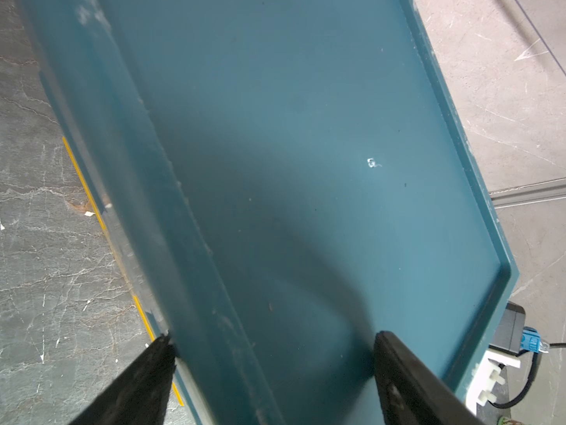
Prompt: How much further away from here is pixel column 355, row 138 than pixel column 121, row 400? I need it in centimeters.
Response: 4 cm

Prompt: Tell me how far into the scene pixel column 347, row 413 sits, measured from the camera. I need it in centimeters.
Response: 9 cm

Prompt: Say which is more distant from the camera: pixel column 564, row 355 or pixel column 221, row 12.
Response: pixel column 564, row 355

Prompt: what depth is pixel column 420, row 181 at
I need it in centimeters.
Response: 13 cm

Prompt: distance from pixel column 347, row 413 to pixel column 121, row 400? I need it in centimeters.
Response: 7 cm

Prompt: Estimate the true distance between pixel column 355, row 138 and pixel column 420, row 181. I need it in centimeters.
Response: 4 cm

